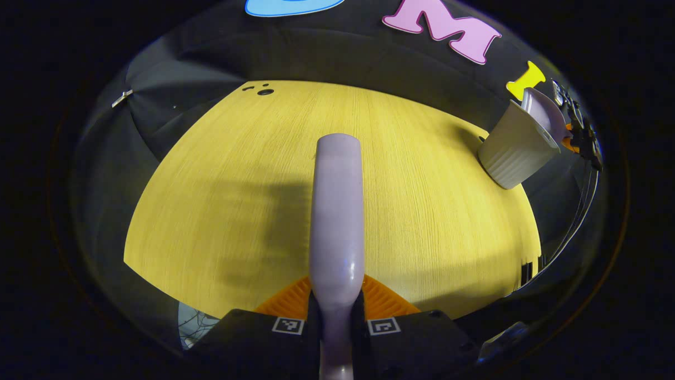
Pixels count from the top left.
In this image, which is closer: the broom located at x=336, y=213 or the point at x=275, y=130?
The broom located at x=336, y=213.
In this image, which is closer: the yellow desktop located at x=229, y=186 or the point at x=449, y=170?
The yellow desktop located at x=229, y=186.
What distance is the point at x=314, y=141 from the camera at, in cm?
34.6 cm.
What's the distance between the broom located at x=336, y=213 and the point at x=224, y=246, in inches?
7.8 in.
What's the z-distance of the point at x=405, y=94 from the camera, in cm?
54.7 cm.
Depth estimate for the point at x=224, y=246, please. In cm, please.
20.4 cm.
